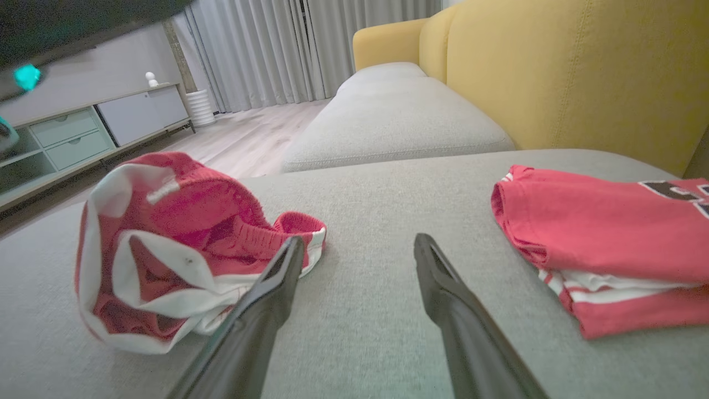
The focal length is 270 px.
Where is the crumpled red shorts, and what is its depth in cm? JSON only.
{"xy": [182, 222], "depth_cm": 18.9}
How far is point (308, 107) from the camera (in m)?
3.188
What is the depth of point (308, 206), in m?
0.325
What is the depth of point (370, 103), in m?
0.893
